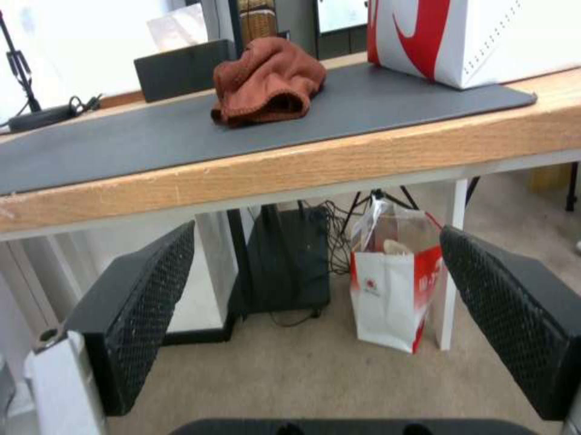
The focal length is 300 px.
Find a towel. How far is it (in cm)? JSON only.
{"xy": [269, 85], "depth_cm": 28.6}
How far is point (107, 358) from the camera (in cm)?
6.8
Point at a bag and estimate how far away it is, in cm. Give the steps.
Pixel: (394, 283)
Edges: (350, 264), (435, 288)
Size in the image = √((435 - 350)² + (288 - 264)²) = 88 px
Real size ≈ 28.2 cm
Distance from the camera = focal length · real size / size in the image = 300 · 28.2 / 88 = 96.1 cm
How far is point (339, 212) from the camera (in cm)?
171.8
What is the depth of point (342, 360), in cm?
101.3
